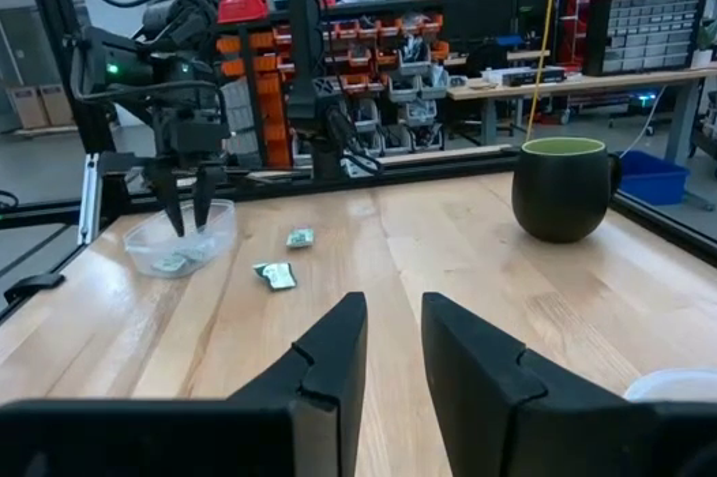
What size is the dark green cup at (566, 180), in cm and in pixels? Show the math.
Physical size ≈ 12.0 cm
Endpoints: (566, 138), (566, 241)
Apparent size = 241 - 138 = 103 px
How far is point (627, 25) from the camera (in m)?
2.401
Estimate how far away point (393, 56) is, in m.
2.281
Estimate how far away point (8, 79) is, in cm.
510.3
